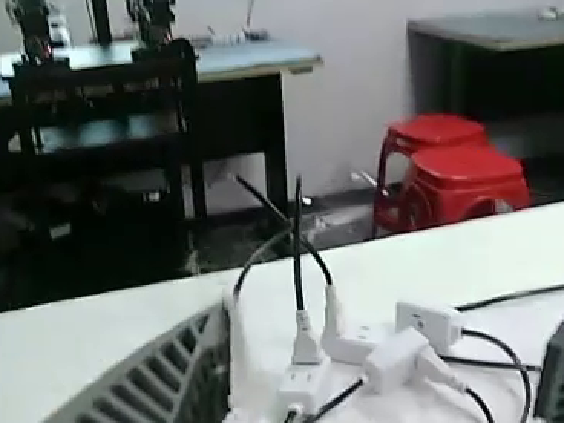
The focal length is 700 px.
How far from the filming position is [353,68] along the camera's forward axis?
2155mm

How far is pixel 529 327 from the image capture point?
54.7cm

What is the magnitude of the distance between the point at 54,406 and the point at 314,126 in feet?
5.88

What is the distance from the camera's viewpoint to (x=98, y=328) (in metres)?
0.54

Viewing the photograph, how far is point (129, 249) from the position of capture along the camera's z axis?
5.093ft

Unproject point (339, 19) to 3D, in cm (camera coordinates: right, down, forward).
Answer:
(17.3, -57.8, 207.3)

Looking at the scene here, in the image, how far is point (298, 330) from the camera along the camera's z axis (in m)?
0.51

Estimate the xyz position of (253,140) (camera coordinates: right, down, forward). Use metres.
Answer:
(-0.073, -0.185, 1.792)

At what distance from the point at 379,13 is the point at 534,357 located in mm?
1741

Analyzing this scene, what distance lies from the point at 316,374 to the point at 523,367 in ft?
0.48

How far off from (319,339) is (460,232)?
0.22 meters

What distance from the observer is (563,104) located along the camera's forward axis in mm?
2159

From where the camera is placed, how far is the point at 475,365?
50.4 cm

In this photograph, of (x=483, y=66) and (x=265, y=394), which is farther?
(x=483, y=66)

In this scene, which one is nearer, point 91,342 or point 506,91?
point 91,342

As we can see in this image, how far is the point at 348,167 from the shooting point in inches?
90.17

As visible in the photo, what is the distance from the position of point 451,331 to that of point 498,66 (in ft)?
5.56

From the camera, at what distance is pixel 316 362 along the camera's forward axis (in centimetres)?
50.2

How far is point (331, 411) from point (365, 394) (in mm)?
28

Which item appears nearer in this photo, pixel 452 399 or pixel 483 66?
pixel 452 399

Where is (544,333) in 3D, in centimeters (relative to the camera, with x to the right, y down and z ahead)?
(19.9, 9.2, 54.1)
